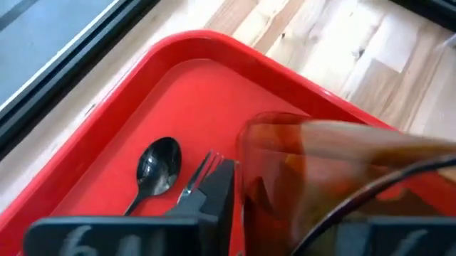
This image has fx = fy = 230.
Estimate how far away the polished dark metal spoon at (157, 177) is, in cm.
21.2
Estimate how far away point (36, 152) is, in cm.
21.9
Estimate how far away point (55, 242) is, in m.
0.036
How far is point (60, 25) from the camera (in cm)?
124.2
